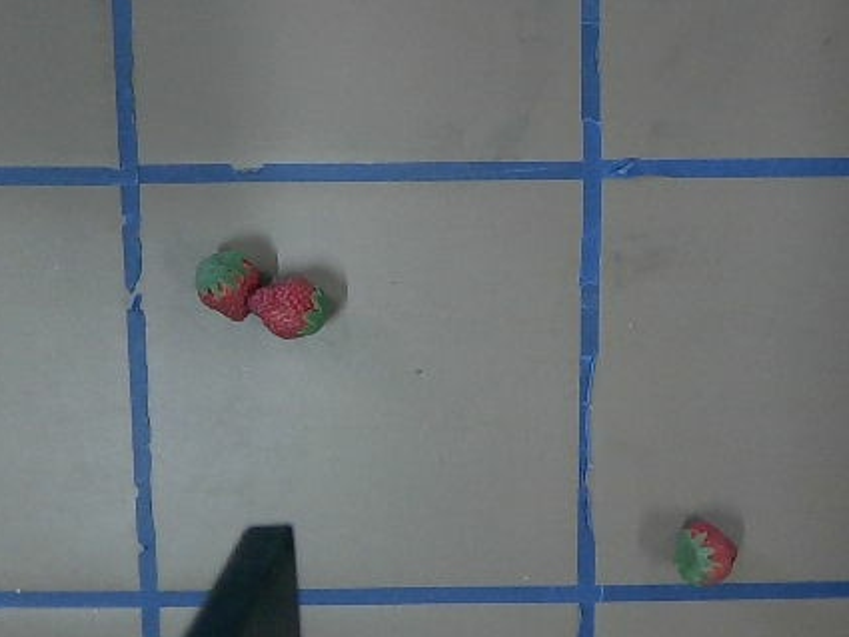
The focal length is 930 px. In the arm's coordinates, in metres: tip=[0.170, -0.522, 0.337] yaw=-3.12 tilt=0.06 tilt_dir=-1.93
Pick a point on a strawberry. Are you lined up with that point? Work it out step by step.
Strawberry: pixel (292, 306)
Spot straight below the gripper: (517, 288)
Gap right in the image ≈ -0.114 m
Gap up in the image ≈ -0.003 m
Image right, in the arm's axes = (cos(yaw), sin(yaw)) = (cos(-3.12), sin(-3.12)) = (-1.000, -0.022)
Image up, in the arm's axes = (-sin(yaw), cos(yaw)) = (0.022, -1.000)
Move = gap right · image right + gap up · image up = -0.114 · (-1.000, -0.022) + (-0.003) · (0.022, -1.000) = (0.114, 0.006) m
Goal = tip + move = (0.170, -0.522) + (0.114, 0.006) = (0.284, -0.516) m
Length of the move = √(0.114² + 0.006²) = 0.114 m
Lined up (within 0.02 m)? 0.114 ≥ 0.02, so no
